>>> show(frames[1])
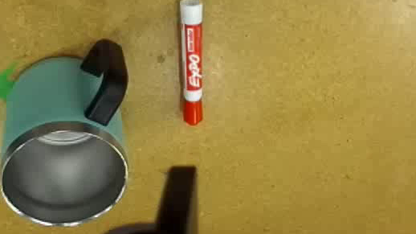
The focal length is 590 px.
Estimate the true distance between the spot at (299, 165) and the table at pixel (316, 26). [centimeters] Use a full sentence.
A string stretched from the spot at (299, 165) to the table at pixel (316, 26) would measure 16.5cm.
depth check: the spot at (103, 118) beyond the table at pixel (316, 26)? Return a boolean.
False
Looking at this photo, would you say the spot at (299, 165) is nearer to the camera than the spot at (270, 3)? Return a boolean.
False
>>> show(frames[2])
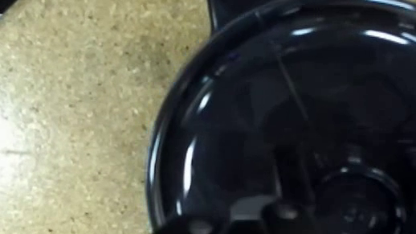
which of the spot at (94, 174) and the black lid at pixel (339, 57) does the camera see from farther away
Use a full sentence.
Of the two, the spot at (94, 174) and the black lid at pixel (339, 57), the farther is the spot at (94, 174).
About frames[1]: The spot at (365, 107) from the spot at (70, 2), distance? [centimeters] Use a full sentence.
The 3D distance between the spot at (365, 107) and the spot at (70, 2) comes to 30.9cm.
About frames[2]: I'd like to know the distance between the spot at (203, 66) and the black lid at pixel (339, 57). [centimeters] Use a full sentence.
The real-world distance between the spot at (203, 66) and the black lid at pixel (339, 57) is approximately 4.0cm.
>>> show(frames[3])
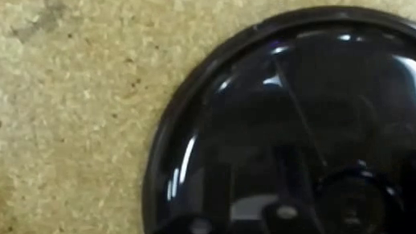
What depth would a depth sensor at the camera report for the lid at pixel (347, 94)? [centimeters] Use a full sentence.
The distance from the camera to the lid at pixel (347, 94) is 18.1cm.
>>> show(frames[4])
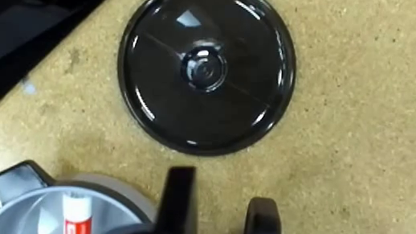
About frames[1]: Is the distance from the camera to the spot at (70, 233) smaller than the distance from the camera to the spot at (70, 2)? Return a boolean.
False
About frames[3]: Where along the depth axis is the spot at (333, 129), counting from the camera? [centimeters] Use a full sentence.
The scene depth at the spot at (333, 129) is 18.3cm.
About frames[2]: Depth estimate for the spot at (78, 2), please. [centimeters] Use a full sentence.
Judging by eye, the spot at (78, 2) is 24.1cm from the camera.
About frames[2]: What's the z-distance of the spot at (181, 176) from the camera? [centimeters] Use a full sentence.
The distance between the lens and the spot at (181, 176) is 18.0cm.
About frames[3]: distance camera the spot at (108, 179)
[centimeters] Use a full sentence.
Relative to the camera, the spot at (108, 179) sits at a depth of 19.6cm.
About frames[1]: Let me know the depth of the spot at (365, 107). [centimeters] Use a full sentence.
The camera's distance to the spot at (365, 107) comes out to 60.0cm.
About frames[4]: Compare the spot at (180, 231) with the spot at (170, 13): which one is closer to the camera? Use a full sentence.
Comparing the spot at (180, 231) with the spot at (170, 13), the nearer to the camera is the spot at (180, 231).
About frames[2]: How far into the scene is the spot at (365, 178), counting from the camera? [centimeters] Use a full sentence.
The range from the camera to the spot at (365, 178) is 16.7cm.
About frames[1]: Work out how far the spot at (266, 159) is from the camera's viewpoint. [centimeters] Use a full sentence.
The distance between the lens and the spot at (266, 159) is 61.8cm.
